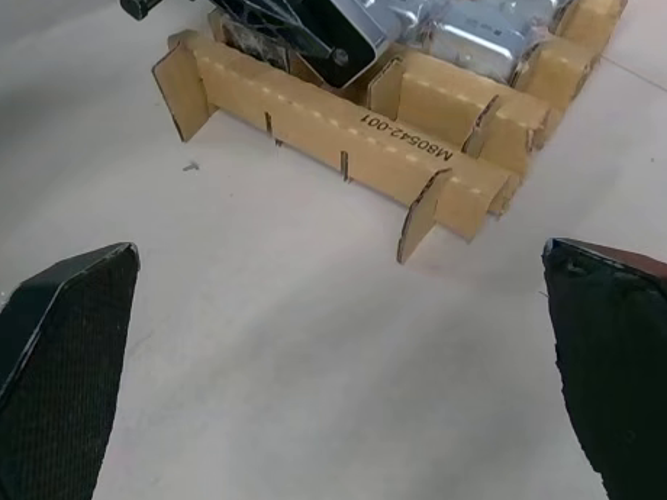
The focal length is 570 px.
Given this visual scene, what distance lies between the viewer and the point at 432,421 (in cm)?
22.1

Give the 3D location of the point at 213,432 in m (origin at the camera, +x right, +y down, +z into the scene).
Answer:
(-0.047, 0.071, 0.224)

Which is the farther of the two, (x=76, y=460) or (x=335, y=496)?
(x=335, y=496)

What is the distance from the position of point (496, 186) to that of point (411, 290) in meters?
0.06

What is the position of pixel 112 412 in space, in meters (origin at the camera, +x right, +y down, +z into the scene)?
(-0.034, 0.025, 0.086)

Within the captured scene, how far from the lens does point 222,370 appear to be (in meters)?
0.24

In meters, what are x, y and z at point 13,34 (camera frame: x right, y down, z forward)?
(-0.207, -0.140, 0.348)

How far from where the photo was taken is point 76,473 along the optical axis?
0.07m

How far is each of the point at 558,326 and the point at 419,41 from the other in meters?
0.20

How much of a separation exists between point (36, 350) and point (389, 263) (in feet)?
0.67

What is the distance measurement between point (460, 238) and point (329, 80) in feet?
0.31

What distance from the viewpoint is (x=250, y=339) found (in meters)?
0.24

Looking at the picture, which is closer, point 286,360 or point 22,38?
point 286,360

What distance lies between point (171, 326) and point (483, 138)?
160 millimetres

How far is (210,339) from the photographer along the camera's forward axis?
24.3 centimetres

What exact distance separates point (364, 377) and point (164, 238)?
4.53 inches

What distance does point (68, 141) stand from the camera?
0.30 m

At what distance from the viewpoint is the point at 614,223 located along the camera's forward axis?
26.3cm

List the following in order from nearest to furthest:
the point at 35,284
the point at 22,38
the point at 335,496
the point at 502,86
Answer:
the point at 35,284 < the point at 335,496 < the point at 502,86 < the point at 22,38

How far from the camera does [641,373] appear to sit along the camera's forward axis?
7.6 cm

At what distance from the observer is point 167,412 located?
22.8 centimetres

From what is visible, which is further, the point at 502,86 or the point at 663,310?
the point at 502,86

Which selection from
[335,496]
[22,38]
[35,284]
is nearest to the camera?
[35,284]
